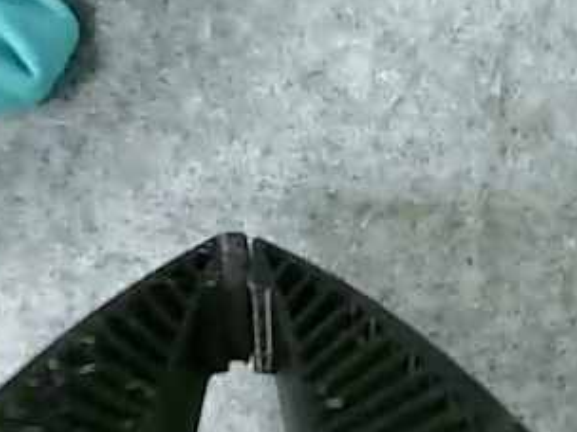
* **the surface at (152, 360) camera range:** 0.10 m
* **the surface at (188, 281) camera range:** 0.12 m
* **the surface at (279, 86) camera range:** 0.14 m
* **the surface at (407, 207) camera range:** 0.14 m
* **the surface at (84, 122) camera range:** 0.15 m
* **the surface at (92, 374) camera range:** 0.10 m
